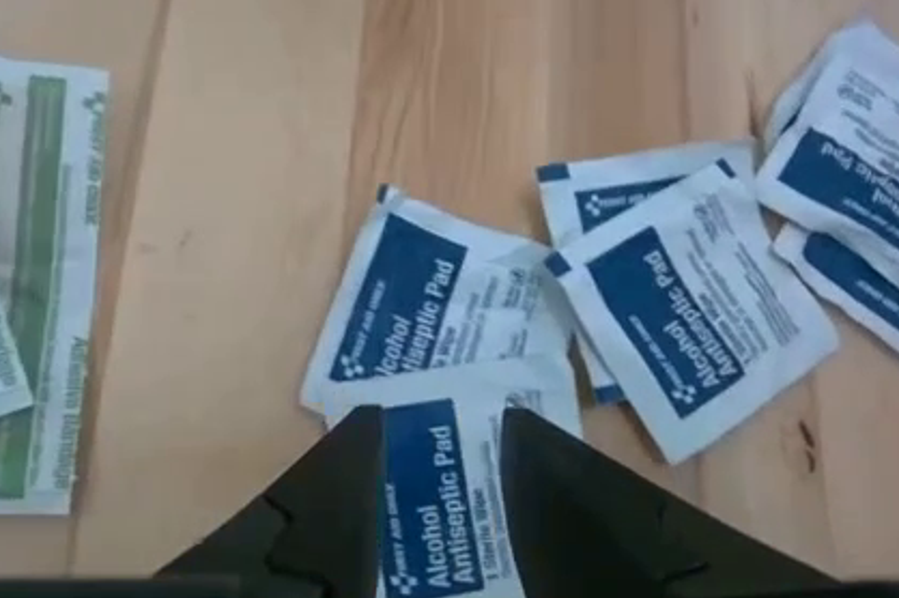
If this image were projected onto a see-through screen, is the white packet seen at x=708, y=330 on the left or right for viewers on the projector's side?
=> right
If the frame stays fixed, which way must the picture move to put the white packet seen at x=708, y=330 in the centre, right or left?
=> left
